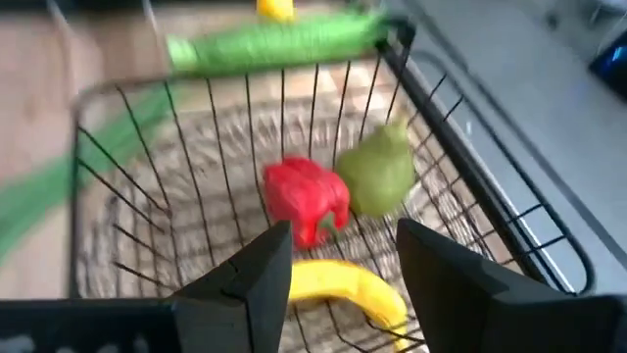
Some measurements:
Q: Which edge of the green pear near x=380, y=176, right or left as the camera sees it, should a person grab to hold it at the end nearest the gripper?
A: left
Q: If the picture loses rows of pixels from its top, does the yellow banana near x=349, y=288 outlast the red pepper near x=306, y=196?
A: yes
